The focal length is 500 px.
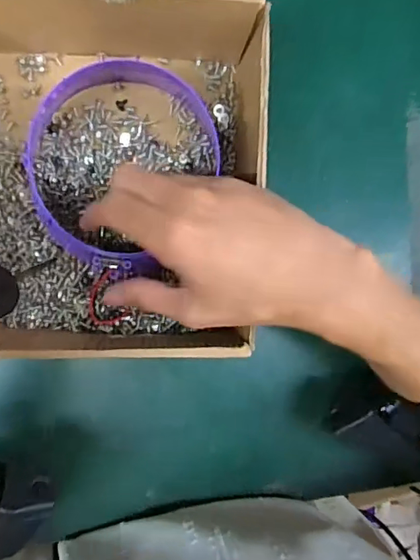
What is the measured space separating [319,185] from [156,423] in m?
0.22

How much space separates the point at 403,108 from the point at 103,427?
1.066ft

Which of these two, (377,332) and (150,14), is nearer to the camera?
(377,332)

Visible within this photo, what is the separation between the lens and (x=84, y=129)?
34.5cm

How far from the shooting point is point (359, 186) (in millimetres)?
378

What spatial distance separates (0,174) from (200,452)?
24.8 cm

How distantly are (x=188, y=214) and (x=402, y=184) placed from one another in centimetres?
20.5

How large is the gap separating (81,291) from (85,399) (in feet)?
0.30

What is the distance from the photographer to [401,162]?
1.251 ft

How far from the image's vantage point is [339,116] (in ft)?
1.24

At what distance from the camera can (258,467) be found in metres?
0.37

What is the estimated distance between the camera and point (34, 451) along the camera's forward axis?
1.176ft

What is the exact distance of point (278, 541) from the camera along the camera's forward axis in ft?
0.96

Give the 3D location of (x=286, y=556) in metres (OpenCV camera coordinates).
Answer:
(0.044, 0.161, 0.275)

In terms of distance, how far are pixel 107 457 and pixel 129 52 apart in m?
0.29

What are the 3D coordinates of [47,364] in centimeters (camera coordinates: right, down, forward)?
(-12.6, 6.6, 37.0)

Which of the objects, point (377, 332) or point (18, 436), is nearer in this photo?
point (377, 332)

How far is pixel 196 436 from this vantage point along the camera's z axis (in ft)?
1.23

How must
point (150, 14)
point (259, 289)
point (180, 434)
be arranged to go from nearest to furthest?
point (259, 289) < point (150, 14) < point (180, 434)

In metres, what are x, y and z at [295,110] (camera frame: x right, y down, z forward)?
(0.060, -0.119, 0.375)

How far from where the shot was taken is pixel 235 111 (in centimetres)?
36.0

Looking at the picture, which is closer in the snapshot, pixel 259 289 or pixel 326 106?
pixel 259 289

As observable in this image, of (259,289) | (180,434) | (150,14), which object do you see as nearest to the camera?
(259,289)
